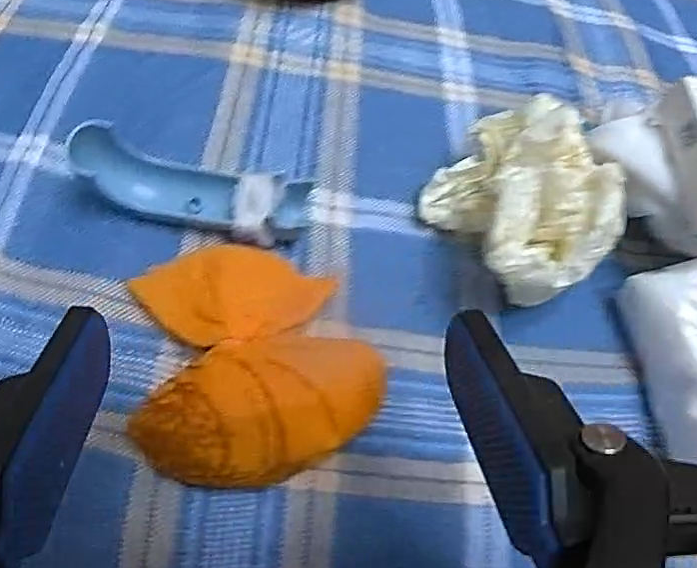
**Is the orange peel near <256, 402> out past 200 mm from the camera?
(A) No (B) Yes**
(A) No

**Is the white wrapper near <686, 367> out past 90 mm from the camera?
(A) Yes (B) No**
(A) Yes

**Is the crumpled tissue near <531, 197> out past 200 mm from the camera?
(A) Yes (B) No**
(B) No

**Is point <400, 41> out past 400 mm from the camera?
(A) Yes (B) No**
(B) No

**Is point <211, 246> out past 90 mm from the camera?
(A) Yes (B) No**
(A) Yes

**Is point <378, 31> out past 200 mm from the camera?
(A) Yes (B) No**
(A) Yes

